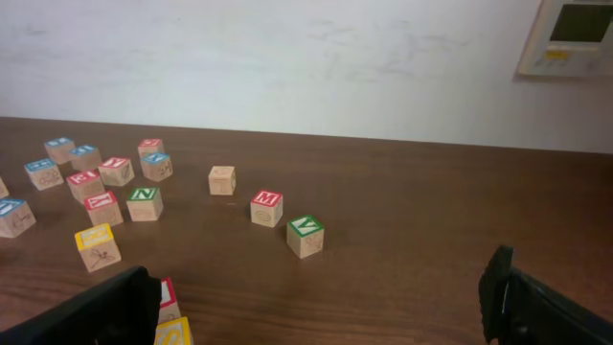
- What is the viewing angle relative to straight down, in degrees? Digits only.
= 60
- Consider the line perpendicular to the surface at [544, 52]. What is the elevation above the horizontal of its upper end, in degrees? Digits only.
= 1
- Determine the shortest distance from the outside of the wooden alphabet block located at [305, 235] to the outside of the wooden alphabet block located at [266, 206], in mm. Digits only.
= 32
